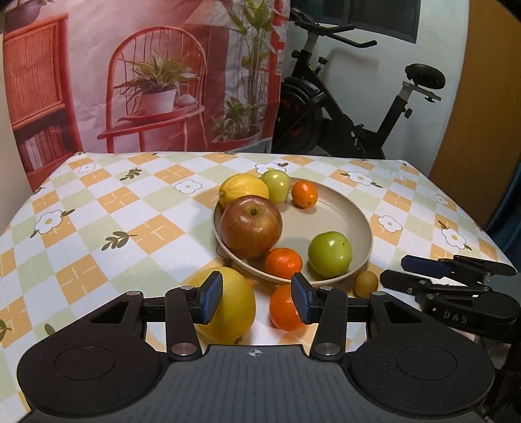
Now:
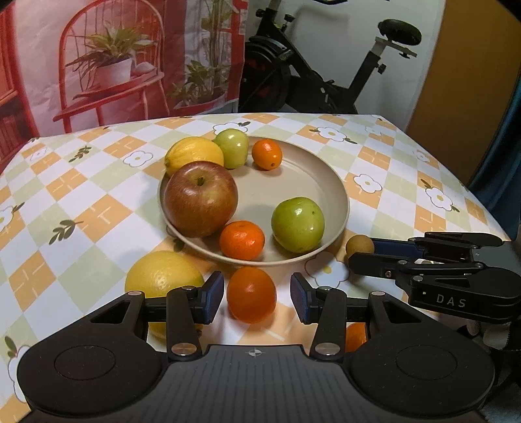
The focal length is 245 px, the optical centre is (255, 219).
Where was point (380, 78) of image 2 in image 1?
[406, 122]
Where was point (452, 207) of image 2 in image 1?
[465, 246]
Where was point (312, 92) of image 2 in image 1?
[343, 135]
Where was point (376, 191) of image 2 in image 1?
[397, 231]
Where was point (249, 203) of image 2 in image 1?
[289, 235]
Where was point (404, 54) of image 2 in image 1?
[429, 98]
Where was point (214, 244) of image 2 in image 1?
[260, 265]
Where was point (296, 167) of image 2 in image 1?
[329, 207]
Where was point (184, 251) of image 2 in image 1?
[231, 269]
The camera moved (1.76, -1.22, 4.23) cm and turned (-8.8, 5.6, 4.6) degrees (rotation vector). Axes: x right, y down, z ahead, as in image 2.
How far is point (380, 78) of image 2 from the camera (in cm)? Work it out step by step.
Same point in image 1: (406, 122)
Lens distortion: too large to triangulate
Estimated depth ~ 107.6 cm
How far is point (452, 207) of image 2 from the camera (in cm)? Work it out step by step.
Same point in image 1: (465, 246)
Lens distortion: too large to triangulate
Estimated depth ~ 29.6 cm
